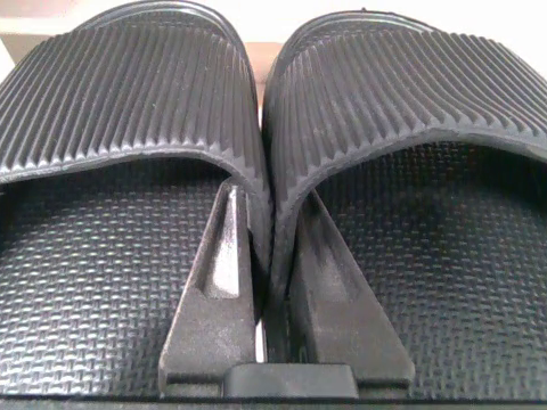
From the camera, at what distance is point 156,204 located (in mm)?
144

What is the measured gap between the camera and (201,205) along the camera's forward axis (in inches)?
5.80

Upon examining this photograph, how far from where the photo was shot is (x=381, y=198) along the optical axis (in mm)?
149

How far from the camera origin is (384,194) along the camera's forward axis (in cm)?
14.9

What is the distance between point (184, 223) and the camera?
14.2 centimetres

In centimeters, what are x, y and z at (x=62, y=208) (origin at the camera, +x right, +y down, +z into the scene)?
(-8.1, 0.2, 13.5)

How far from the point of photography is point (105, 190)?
0.143m

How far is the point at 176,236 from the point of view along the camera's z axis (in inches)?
5.49

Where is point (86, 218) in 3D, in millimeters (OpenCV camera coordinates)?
(-73, 5, 138)

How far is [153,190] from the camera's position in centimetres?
14.6

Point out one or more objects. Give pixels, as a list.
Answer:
- black slippers [104, 136]
